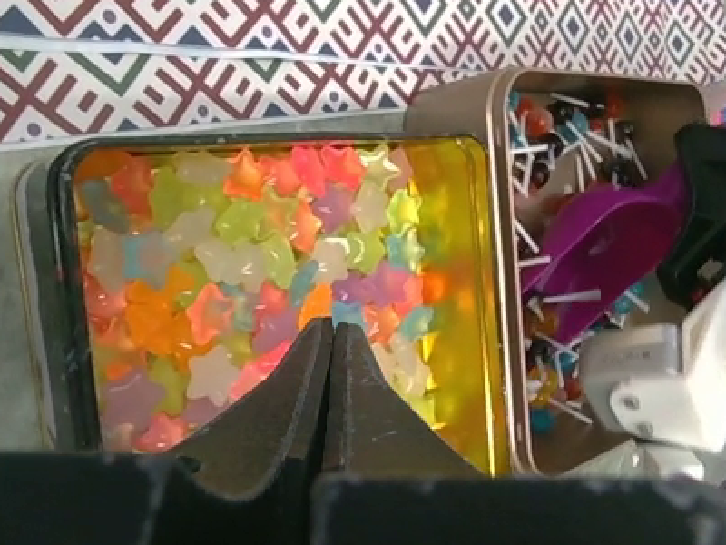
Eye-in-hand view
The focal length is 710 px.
Check if the spot at pixel (362, 9) is closer to camera than the spot at pixel (57, 11). (yes/no) Answer: No.
Give me the direct distance from the spot at pixel (362, 9) to the spot at pixel (643, 153). Give it in centimeters. Digits only. Answer: 22.2
How distant is the spot at pixel (618, 133) from the spot at pixel (608, 68)? Give it in centimeters. Digits only. Answer: 4.4
Order the spot at pixel (618, 142) and the spot at pixel (227, 286) by distance to the camera: which is closest? Answer: spot at pixel (227, 286)
What distance separates the spot at pixel (618, 133) from the camera? Give it in centimeters. Digits only. Answer: 43.2
Tell me the distance from the viewpoint to the spot at pixel (643, 153). Give it in centimeters. Digits only. Answer: 44.2
Is the spot at pixel (608, 68) out past 60cm from the camera? (yes/no) Answer: No.
